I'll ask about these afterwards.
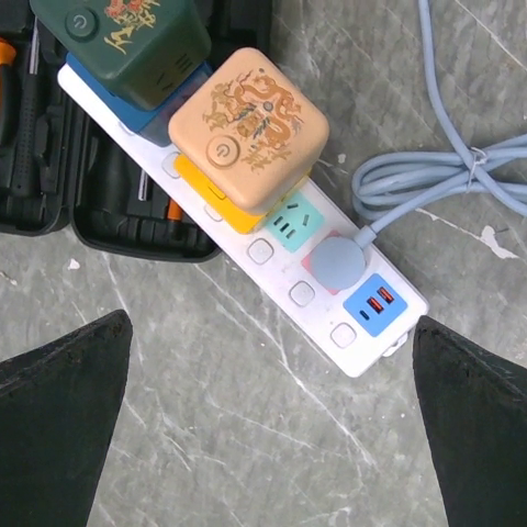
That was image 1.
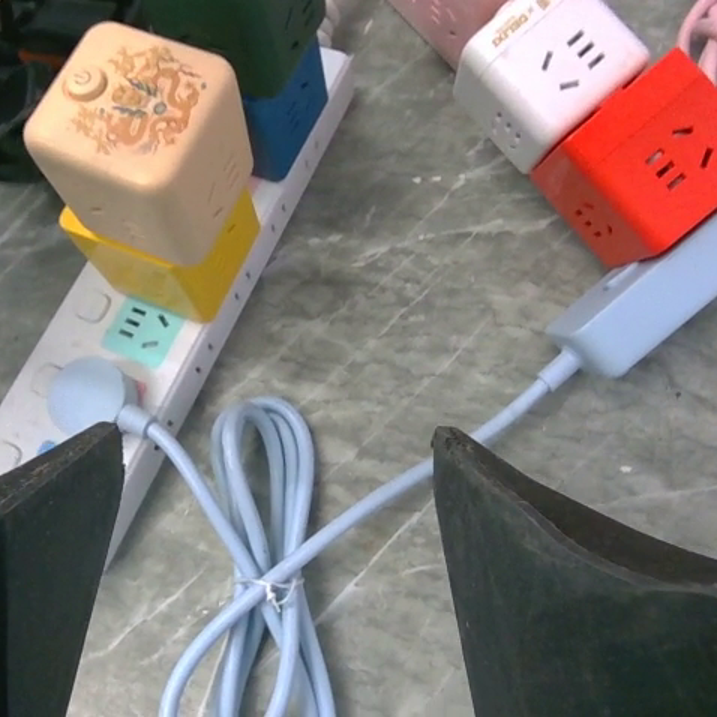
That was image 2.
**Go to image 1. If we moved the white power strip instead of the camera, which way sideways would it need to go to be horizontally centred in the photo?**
left

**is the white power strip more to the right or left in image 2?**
left

